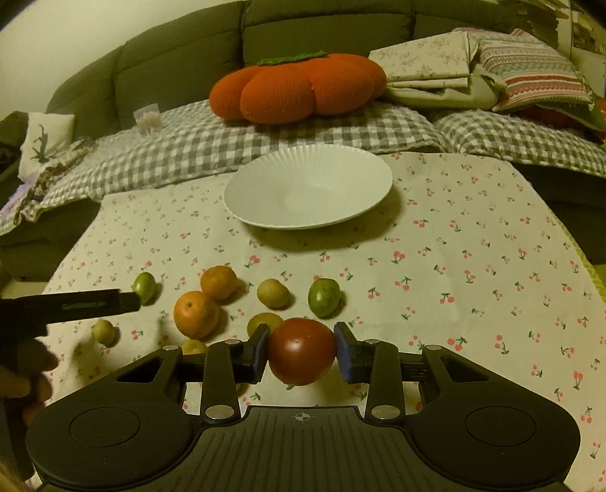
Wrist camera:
the green fruit at column 324, row 297 to the olive sofa at column 189, row 56 straight line ... 40.5 inches
depth reading for the green fruit at column 324, row 297 ... 9.1 inches
the tabletop at column 473, row 242 z distance from camera ... 10.8 inches
far object the red tomato at column 302, row 350 vs the spot at column 299, row 289 ... the spot at column 299, row 289
extra depth of the orange pumpkin-shaped cushion at column 299, row 87 over the white ribbed plate at column 265, row 212 ... 2.4 inches
camera distance the olive sofa at column 189, row 56 minus the grey checked blanket at column 212, row 144 ... 11.6 inches
